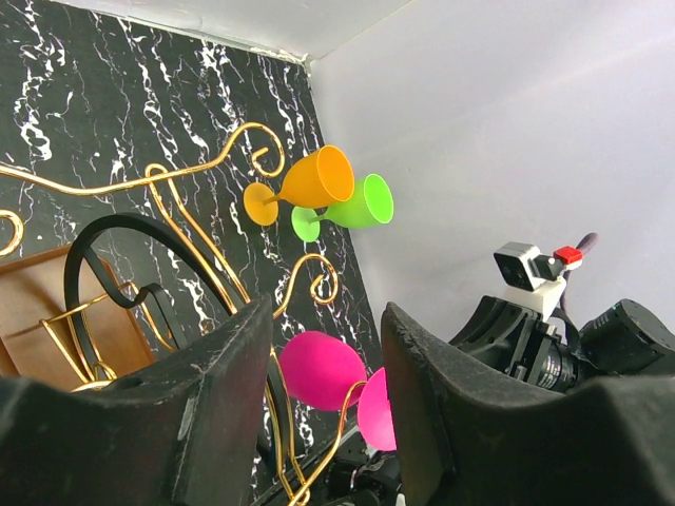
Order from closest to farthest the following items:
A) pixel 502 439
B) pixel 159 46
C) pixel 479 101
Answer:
pixel 502 439
pixel 159 46
pixel 479 101

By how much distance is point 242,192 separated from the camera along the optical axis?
67.2 centimetres

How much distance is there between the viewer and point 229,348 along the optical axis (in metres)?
0.096

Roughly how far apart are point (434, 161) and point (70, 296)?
626 mm

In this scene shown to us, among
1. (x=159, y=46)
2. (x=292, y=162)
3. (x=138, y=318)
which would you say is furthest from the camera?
(x=292, y=162)

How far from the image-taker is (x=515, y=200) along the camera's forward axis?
70.2 cm

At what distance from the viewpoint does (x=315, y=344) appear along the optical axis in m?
0.399

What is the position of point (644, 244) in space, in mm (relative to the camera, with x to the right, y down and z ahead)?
(464, -17, 601)

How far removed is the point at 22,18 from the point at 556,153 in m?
0.746

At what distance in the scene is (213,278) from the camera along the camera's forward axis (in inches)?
10.47

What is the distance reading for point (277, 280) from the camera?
694 mm

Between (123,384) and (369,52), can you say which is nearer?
(123,384)

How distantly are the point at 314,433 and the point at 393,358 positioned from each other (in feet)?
2.090

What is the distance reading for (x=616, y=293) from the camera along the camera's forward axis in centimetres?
63.9

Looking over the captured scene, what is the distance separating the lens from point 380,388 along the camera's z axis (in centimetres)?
34.6

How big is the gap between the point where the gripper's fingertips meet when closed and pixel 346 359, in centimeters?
25.5

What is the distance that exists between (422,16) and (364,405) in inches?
28.32

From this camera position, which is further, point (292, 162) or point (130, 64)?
point (292, 162)

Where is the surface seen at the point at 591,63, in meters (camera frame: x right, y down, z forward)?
(0.391, -0.288, 0.611)

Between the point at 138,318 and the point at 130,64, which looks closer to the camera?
the point at 138,318

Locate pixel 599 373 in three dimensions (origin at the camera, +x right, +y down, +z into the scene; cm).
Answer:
(25.7, 11.3, 38.9)

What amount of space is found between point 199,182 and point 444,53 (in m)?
0.494

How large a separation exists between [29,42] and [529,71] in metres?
0.699

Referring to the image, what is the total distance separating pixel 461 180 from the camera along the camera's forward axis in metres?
0.752

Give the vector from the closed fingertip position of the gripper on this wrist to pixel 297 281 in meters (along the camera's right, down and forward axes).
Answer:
(-0.055, 0.027, 0.582)

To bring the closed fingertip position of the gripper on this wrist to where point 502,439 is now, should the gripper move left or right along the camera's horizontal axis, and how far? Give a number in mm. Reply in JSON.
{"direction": "right", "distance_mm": 22}

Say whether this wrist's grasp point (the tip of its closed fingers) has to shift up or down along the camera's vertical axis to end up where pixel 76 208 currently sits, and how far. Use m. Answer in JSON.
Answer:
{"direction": "up", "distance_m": 0.074}
